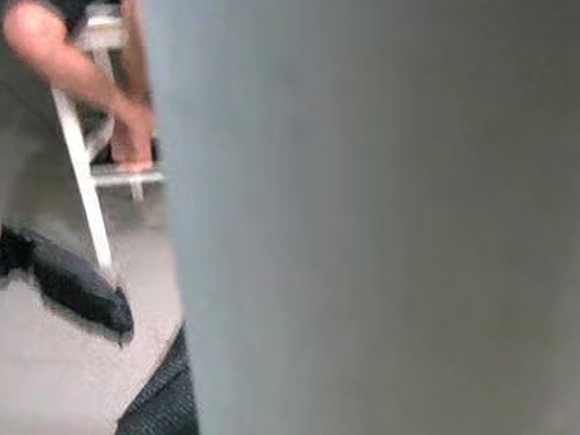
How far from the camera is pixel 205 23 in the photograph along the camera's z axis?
0.050 m

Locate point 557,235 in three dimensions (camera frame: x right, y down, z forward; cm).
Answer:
(2.1, 0.1, 4.6)

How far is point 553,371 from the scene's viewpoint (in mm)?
49

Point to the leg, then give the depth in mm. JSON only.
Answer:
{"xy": [449, 219], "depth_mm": 47}

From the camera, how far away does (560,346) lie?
4.8cm

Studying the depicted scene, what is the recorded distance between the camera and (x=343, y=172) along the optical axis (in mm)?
48

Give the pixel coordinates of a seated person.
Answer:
(68, 20)

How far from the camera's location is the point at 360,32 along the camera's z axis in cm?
4.5

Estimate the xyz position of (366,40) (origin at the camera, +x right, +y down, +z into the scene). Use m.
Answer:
(0.006, -0.013, 0.045)

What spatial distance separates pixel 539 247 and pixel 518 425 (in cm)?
1.6

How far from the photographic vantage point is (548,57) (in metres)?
0.043

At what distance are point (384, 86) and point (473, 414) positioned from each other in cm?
2.8

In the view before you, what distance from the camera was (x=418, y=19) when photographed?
4.4 centimetres

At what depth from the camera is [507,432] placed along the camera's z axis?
0.169 ft

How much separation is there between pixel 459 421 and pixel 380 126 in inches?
1.02

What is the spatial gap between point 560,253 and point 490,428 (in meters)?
0.016
